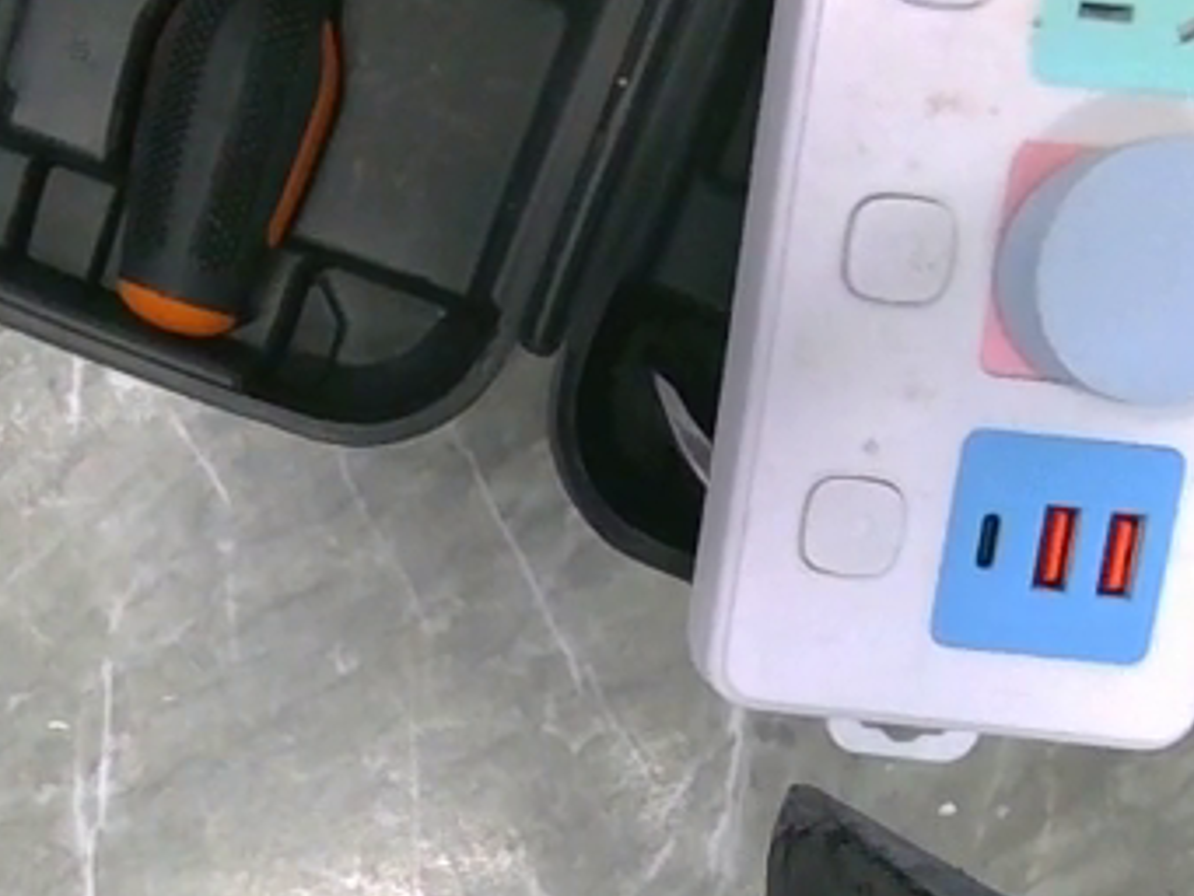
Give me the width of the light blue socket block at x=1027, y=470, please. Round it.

3 cm

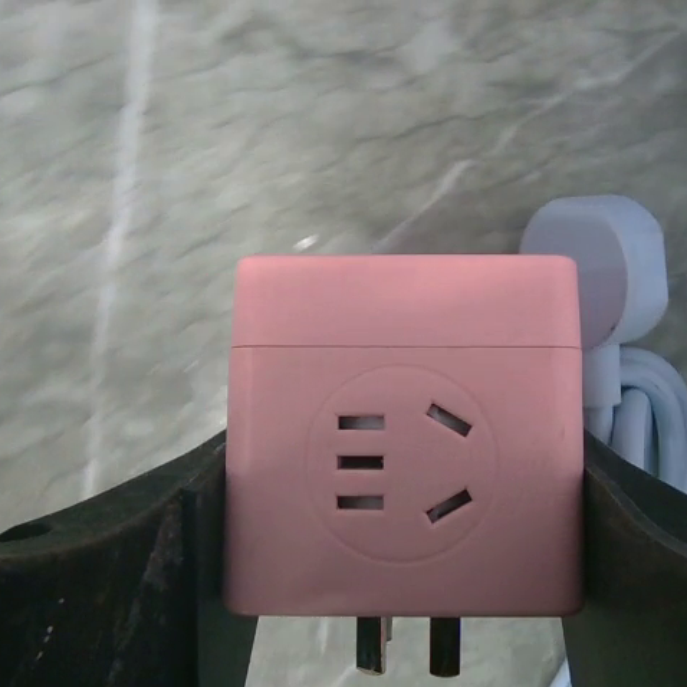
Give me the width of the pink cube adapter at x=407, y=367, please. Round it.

6 cm

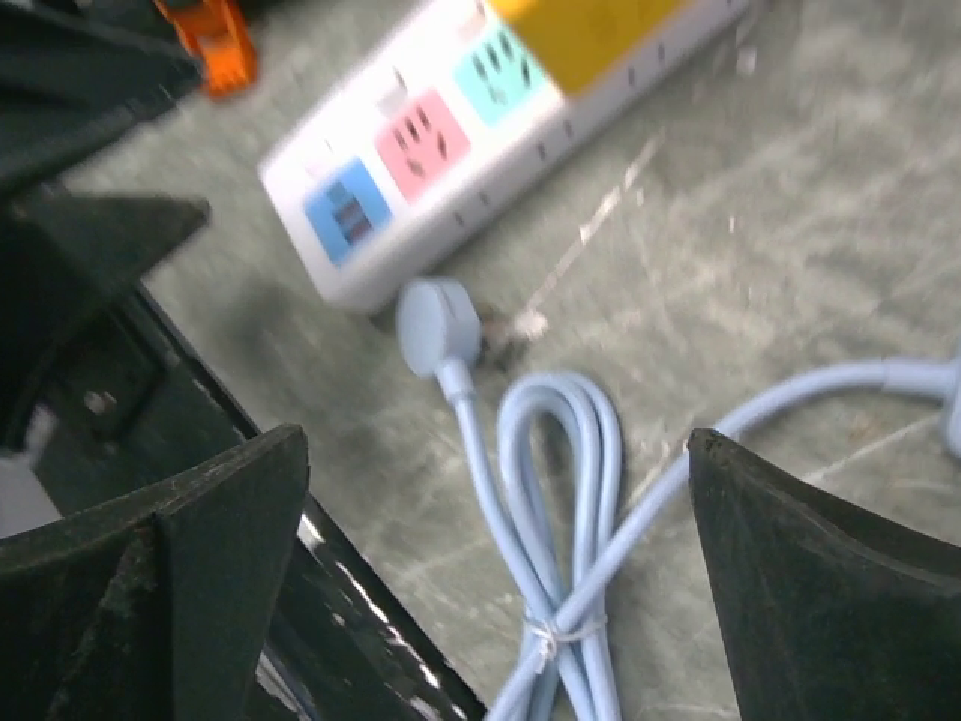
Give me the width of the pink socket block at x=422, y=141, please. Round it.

3 cm

